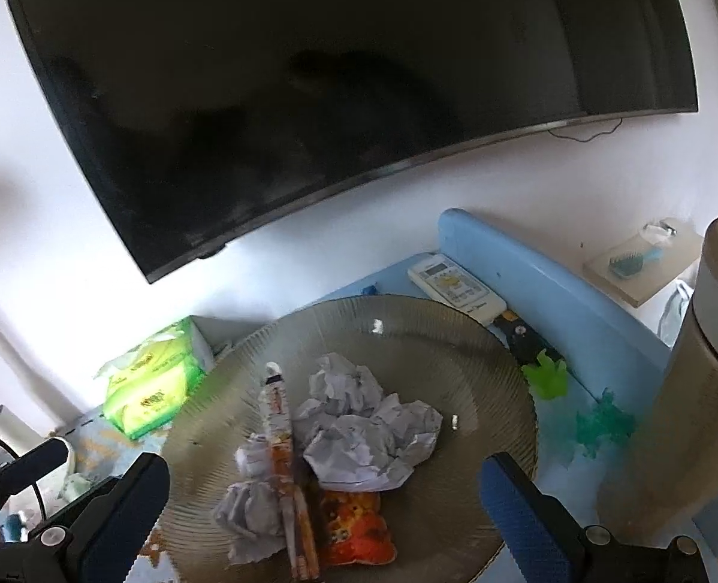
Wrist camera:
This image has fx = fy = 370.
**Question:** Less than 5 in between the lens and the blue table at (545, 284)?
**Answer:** No.

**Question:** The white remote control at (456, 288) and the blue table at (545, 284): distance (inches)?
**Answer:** 4.7 in.

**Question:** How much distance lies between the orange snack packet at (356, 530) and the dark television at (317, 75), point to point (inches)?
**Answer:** 13.0 in.

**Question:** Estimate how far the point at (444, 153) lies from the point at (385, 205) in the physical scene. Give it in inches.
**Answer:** 5.2 in.

